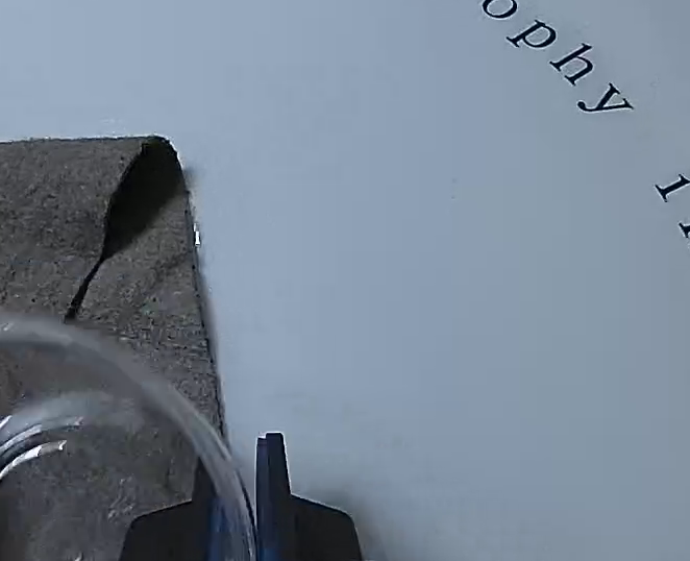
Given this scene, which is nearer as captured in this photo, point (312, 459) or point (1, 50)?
point (312, 459)

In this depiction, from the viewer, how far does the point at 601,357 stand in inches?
5.73

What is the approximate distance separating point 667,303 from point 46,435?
15.6 centimetres

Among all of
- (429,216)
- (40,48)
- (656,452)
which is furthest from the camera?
(40,48)

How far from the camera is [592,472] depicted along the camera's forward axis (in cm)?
13.6

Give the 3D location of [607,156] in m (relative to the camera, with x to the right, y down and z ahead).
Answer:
(0.073, -0.034, 0.165)

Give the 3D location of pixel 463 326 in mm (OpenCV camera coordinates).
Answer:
(28, 11, 150)

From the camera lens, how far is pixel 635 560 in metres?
0.128

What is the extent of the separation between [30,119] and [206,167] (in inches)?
2.58

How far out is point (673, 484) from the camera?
13.3cm

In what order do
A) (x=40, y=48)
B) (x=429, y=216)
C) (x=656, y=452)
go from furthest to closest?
(x=40, y=48), (x=429, y=216), (x=656, y=452)

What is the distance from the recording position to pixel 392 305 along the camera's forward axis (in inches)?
6.01

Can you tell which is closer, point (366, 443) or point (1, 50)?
point (366, 443)

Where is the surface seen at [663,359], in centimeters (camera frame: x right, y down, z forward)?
(7.9, 1.8, 14.4)

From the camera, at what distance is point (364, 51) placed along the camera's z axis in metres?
0.181

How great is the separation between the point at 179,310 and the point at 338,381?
4.2 cm

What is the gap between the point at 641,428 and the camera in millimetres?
139

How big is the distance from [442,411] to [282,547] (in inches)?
2.54

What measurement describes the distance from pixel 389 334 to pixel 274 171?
0.175ft

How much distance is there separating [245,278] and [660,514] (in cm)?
11.7

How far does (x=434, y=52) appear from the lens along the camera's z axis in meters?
0.180

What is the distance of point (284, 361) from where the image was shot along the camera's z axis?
14.9cm
